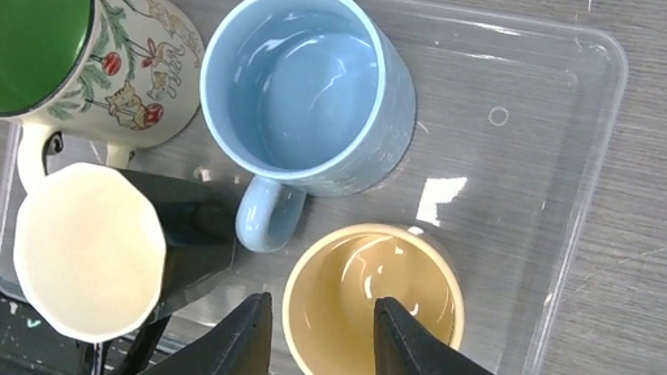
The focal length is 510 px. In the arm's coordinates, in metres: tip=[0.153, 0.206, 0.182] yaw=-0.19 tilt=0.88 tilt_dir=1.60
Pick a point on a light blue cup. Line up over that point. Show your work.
Light blue cup: at (308, 90)
Where the gripper would land: (395, 268)
Offset right in the image ≈ -0.054 m
Offset up in the image ≈ 0.110 m
Image right, in the arm's axes = (cos(yaw), sin(yaw)) = (cos(-0.19), sin(-0.19)) = (0.982, -0.189)
Image up, in the arm's axes = (-sin(yaw), cos(yaw)) = (0.189, 0.982)
Move = offset right × image right + offset up × image up = -0.054 × (0.982, -0.189) + 0.110 × (0.189, 0.982) = (-0.032, 0.118) m
New position = tip + move = (0.153, 0.206) + (-0.032, 0.118) = (0.121, 0.324) m
Length of the move = √((-0.032)² + 0.118²) = 0.122 m
Already lined up (within 0.02 m)? 0.122 ≥ 0.02, so no
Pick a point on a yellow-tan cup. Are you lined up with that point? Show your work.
Yellow-tan cup: at (360, 264)
Where the gripper would land: (395, 268)
Offset right in the image ≈ -0.022 m
Offset up in the image ≈ 0.002 m
Image right, in the arm's axes = (cos(yaw), sin(yaw)) = (cos(-0.19), sin(-0.19)) = (0.982, -0.189)
Image up, in the arm's axes = (-sin(yaw), cos(yaw)) = (0.189, 0.982)
Move = offset right × image right + offset up × image up = -0.022 × (0.982, -0.189) + 0.002 × (0.189, 0.982) = (-0.021, 0.006) m
New position = tip + move = (0.153, 0.206) + (-0.021, 0.006) = (0.132, 0.212) m
Length of the move = √((-0.021)² + 0.006²) = 0.022 m
Lined up (within 0.02 m)? 0.022 ≥ 0.02, so no
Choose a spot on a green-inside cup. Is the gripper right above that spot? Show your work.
Green-inside cup: at (7, 17)
Where the gripper would land: (395, 268)
Offset right in the image ≈ -0.203 m
Offset up in the image ≈ 0.140 m
Image right, in the arm's axes = (cos(yaw), sin(yaw)) = (cos(-0.19), sin(-0.19)) = (0.982, -0.189)
Image up, in the arm's axes = (-sin(yaw), cos(yaw)) = (0.189, 0.982)
Move = offset right × image right + offset up × image up = -0.203 × (0.982, -0.189) + 0.140 × (0.189, 0.982) = (-0.173, 0.176) m
New position = tip + move = (0.153, 0.206) + (-0.173, 0.176) = (-0.020, 0.382) m
Length of the move = √((-0.173)² + 0.176²) = 0.247 m
Lined up (within 0.02 m)? 0.247 ≥ 0.02, so no
